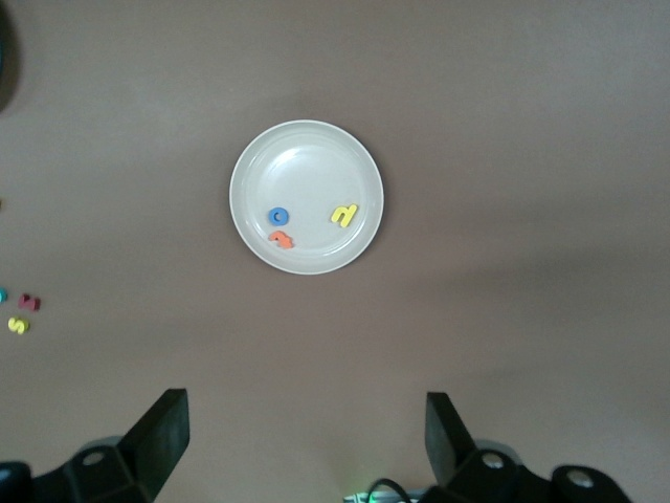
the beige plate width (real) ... 19.9 cm
